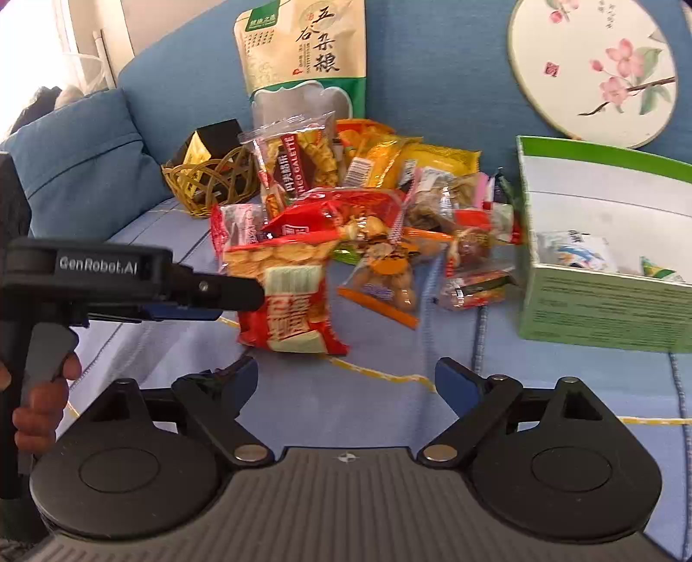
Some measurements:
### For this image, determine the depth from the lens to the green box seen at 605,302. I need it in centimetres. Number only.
14.3

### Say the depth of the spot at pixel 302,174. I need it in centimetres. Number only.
32.3

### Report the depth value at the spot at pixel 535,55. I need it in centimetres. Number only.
22.7

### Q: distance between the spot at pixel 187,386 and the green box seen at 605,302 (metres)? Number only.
0.205

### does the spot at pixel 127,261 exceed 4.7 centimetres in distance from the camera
Yep.

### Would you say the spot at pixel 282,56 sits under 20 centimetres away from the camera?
Nope.

